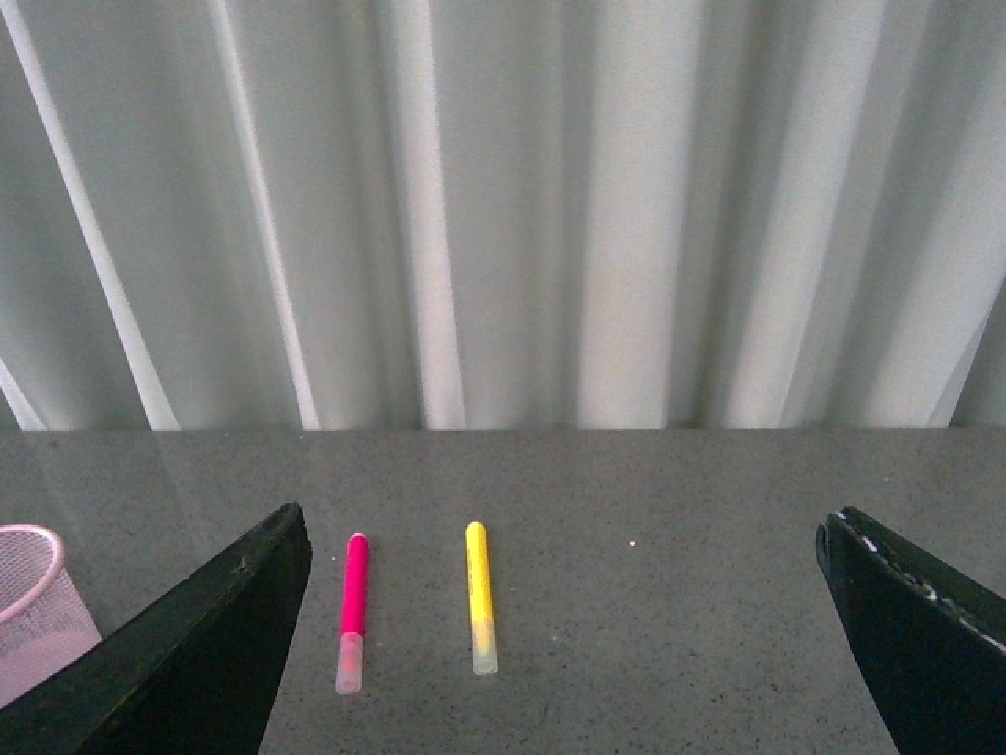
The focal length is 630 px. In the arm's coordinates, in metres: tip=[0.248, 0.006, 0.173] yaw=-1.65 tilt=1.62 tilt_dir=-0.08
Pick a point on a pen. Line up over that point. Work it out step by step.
Pen: at (352, 607)
Where the gripper would land: below the image
Error right in the image ≈ -0.122 m
Error up in the image ≈ 0.235 m
Image right, in the arm's axes = (cos(yaw), sin(yaw)) = (cos(-1.65), sin(-1.65)) = (-0.079, -0.997)
Image up, in the arm's axes = (-sin(yaw), cos(yaw)) = (0.997, -0.079)
Move = error right × image right + error up × image up = -0.122 × (-0.079, -0.997) + 0.235 × (0.997, -0.079) = (0.244, 0.103) m
Target = tip + move = (0.248, 0.006) + (0.244, 0.103) = (0.492, 0.109) m
Length of the move = √(0.244² + 0.103²) = 0.265 m
Already lined up (within 0.02 m)? 0.265 ≥ 0.02, so no
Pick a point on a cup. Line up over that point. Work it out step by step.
Cup: at (36, 614)
Where the gripper would land: below the image
Error right in the image ≈ -0.276 m
Error up in the image ≈ 0.169 m
Image right, in the arm's axes = (cos(yaw), sin(yaw)) = (cos(-1.65), sin(-1.65)) = (-0.079, -0.997)
Image up, in the arm's axes = (-sin(yaw), cos(yaw)) = (0.997, -0.079)
Move = error right × image right + error up × image up = -0.276 × (-0.079, -0.997) + 0.169 × (0.997, -0.079) = (0.190, 0.262) m
Target = tip + move = (0.248, 0.006) + (0.190, 0.262) = (0.438, 0.268) m
Length of the move = √(0.190² + 0.262²) = 0.324 m
Already lined up (within 0.02 m)? 0.324 ≥ 0.02, so no
